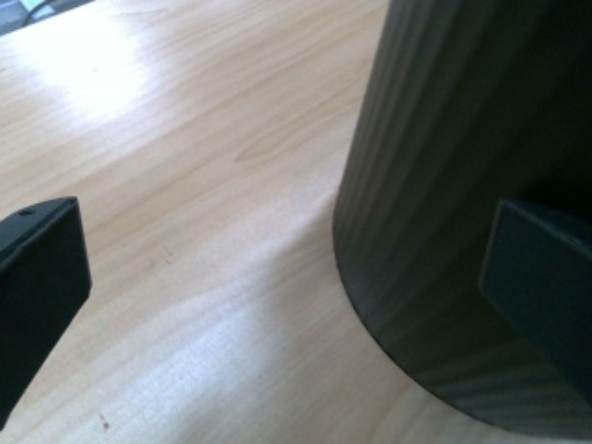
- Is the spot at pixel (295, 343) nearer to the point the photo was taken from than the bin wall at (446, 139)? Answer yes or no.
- No
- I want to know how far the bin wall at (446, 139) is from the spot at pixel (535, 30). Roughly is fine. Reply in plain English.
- Straight-line distance, the bin wall at (446, 139) to the spot at pixel (535, 30): 3 cm.
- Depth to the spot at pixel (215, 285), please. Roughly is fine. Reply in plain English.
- In this image, the depth of the spot at pixel (215, 285) is roughly 21 cm.
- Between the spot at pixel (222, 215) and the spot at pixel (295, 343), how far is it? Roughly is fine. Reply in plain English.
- The spot at pixel (295, 343) and the spot at pixel (222, 215) are 8 cm apart.
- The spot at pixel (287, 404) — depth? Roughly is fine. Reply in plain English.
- Seen from the camera, the spot at pixel (287, 404) lies at a depth of 19 cm.
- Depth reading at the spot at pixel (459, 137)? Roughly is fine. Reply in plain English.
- The camera sees the spot at pixel (459, 137) at a depth of 10 cm.
